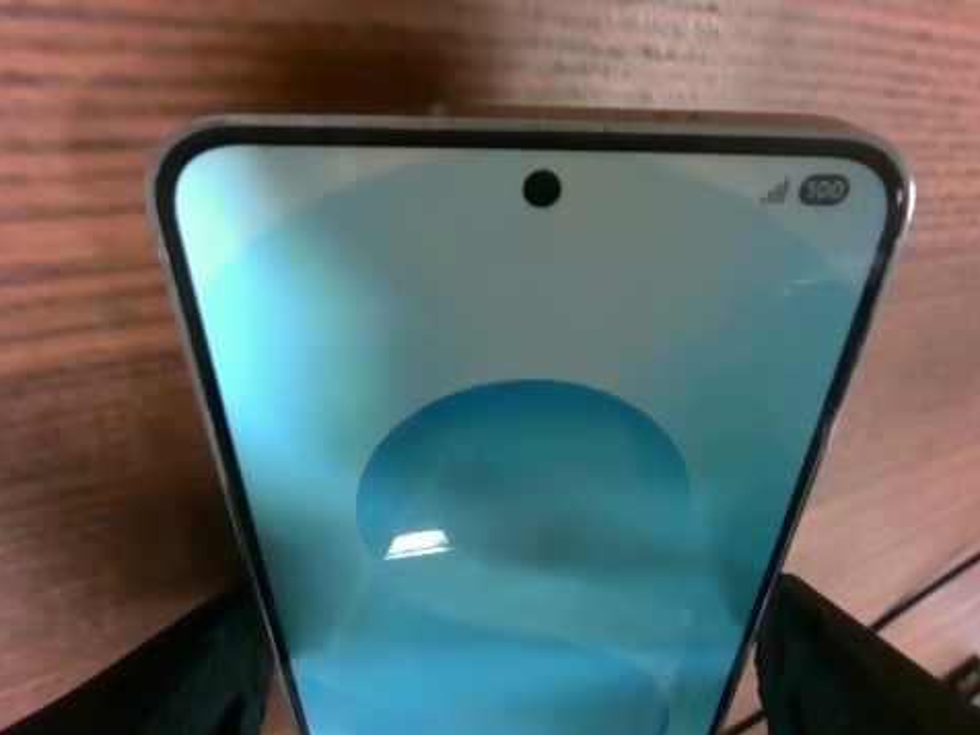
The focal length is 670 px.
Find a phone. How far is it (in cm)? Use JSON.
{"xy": [523, 316], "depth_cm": 6.5}
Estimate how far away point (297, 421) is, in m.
0.07
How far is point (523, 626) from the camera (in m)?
0.09
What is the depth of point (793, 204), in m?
0.06
